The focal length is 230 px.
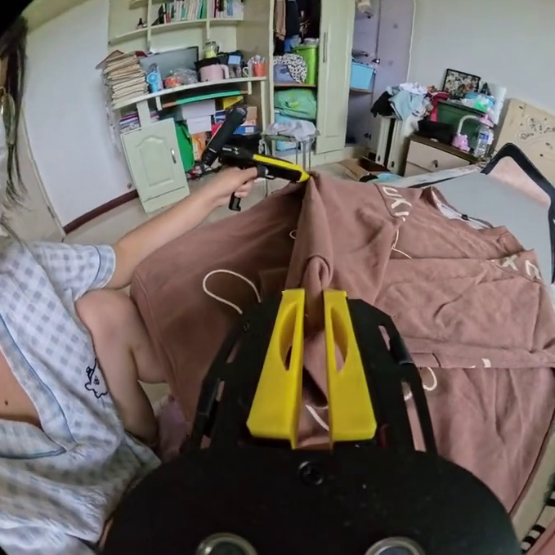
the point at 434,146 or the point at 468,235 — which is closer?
the point at 468,235

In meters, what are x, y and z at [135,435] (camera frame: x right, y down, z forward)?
(-0.316, 0.316, 0.365)

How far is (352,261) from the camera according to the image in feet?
1.03

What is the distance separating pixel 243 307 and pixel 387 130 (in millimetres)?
2152

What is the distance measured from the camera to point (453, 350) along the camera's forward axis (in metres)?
0.19

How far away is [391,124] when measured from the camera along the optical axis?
5.178ft

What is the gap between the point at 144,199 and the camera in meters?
1.67

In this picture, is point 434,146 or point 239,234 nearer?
point 239,234

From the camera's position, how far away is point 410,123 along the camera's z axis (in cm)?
144.2

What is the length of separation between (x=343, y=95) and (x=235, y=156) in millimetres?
2285

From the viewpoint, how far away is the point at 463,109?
1087 mm

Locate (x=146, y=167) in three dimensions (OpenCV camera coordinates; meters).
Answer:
(-1.027, -0.838, 1.534)

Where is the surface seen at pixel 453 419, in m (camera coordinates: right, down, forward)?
(0.168, 0.139, 0.152)

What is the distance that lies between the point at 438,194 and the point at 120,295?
761 mm

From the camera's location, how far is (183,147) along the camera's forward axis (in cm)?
173.8

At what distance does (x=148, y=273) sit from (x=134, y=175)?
165.6 centimetres

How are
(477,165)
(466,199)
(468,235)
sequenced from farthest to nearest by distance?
(477,165) → (466,199) → (468,235)

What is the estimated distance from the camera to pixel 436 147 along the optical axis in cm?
129.4

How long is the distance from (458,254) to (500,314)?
148 millimetres

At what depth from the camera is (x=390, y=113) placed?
148.6 centimetres

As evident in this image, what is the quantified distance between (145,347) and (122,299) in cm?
9.7

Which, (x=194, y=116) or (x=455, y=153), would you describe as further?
(x=194, y=116)

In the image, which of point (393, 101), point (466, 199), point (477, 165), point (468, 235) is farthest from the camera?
point (393, 101)
